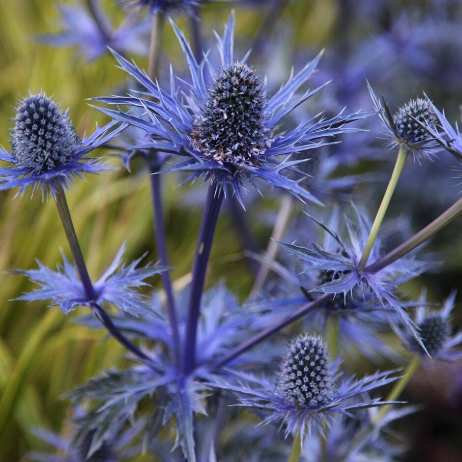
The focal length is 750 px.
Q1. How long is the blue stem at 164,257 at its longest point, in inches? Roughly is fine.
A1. 3in

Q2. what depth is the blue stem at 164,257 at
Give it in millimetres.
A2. 278mm

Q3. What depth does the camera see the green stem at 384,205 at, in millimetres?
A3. 226mm

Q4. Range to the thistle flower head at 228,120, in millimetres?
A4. 221mm

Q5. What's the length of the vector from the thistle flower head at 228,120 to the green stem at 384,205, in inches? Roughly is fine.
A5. 2in

